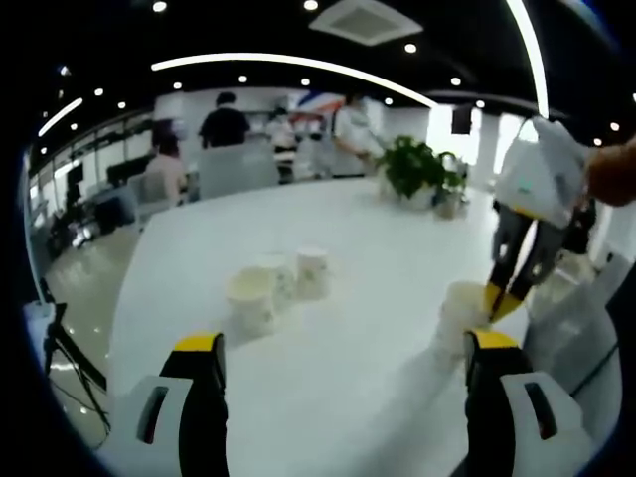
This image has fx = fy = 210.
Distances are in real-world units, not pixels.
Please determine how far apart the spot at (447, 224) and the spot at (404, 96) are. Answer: ~6364 millimeters
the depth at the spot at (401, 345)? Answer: ~274 millimeters
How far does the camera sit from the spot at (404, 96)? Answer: ~5056 millimeters
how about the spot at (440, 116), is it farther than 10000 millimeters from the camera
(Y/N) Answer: N
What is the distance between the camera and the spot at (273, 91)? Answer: ~3842 millimeters
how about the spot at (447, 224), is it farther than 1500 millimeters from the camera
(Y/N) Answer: N
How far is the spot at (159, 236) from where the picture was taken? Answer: ~528 millimeters
